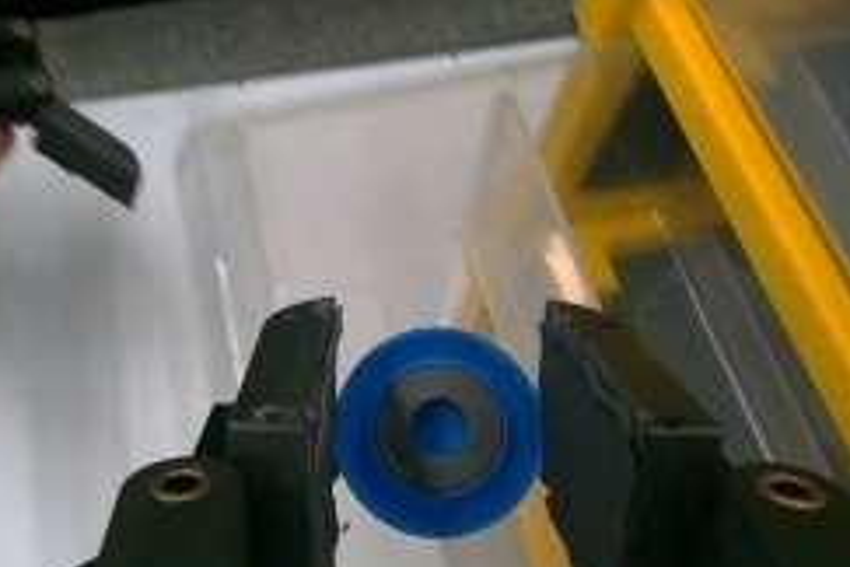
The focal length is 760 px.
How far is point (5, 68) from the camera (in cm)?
25.7
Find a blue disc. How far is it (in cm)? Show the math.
Location: (438, 400)
Endpoints: (438, 327), (438, 537)
Size in pixels = 537 - 327 = 210 px
Physical size ≈ 2.4 cm
Depth = focal length × physical size / size in pixels = 760 × 2.4 / 210 = 8.7 cm
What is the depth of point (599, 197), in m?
0.245
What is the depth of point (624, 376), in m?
0.078
